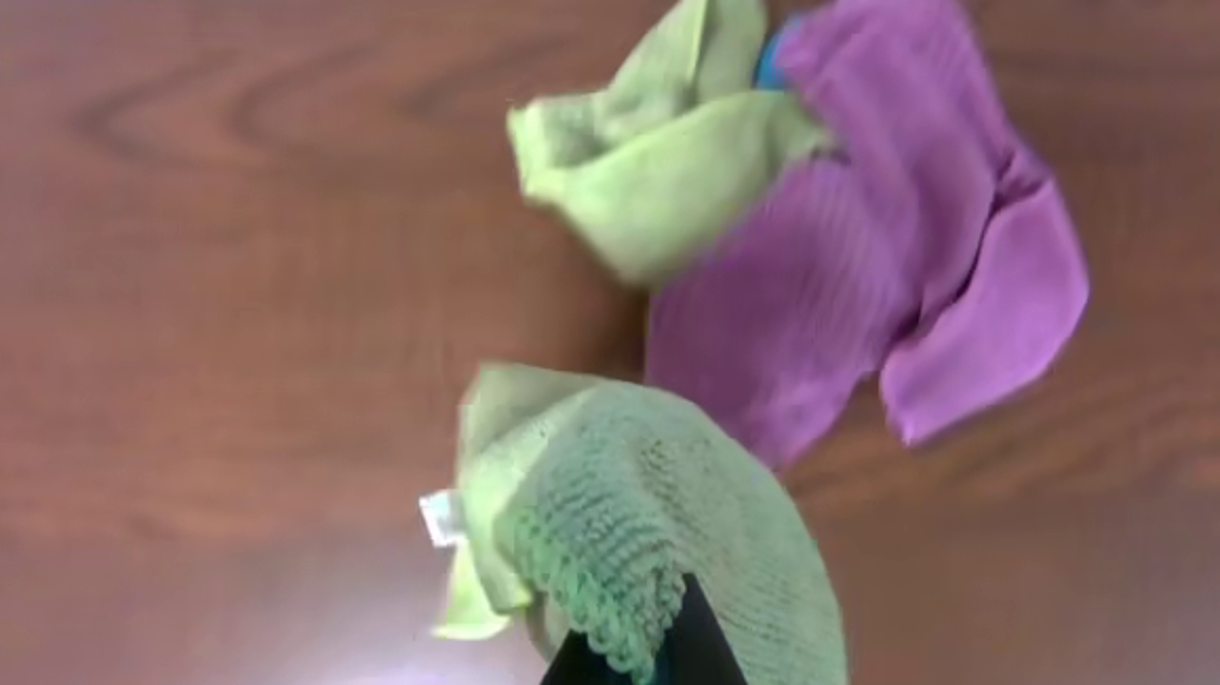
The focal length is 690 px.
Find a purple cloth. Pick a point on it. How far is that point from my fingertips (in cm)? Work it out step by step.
Where the fingertips would meet: at (641, 627), depth ~ 9.5 cm
Purple cloth: at (898, 266), depth ~ 31.5 cm
Forward = object depth - fingertip depth = 31.5 - 9.5 = 22.0 cm
Right of the fingertips ~ 11.8 cm
Down from the fingertips ~ -8.5 cm
Straight-line distance = sqrt(forward**2 + right**2 + down**2) = sqrt(22.0**2 + 11.8**2 + (-8.5)**2) = 26.4 cm
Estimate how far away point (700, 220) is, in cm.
31.8
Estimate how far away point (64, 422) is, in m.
0.39
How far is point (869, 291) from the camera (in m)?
0.31
